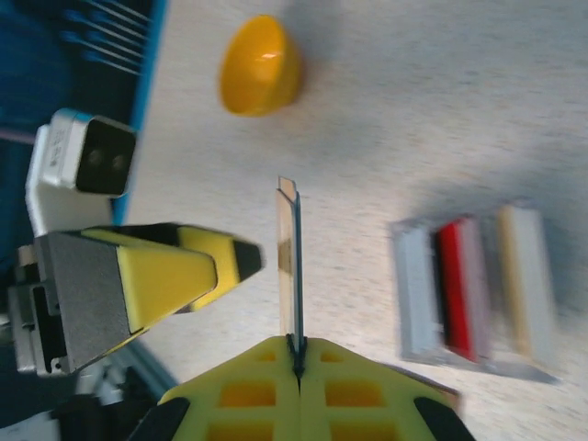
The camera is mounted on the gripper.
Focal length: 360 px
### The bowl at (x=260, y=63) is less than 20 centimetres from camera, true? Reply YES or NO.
NO

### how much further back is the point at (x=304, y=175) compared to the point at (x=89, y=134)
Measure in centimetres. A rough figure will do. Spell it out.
twenty-two centimetres

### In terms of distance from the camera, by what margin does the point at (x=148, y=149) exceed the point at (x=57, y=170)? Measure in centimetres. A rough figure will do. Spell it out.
forty-nine centimetres

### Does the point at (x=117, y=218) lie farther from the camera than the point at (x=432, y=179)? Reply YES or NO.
YES

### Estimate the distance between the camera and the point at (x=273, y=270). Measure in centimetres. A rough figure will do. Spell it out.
forty-two centimetres

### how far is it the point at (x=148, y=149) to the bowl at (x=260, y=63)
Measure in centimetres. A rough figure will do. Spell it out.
thirty-four centimetres

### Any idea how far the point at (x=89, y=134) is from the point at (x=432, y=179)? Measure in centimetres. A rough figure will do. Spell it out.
twenty-five centimetres

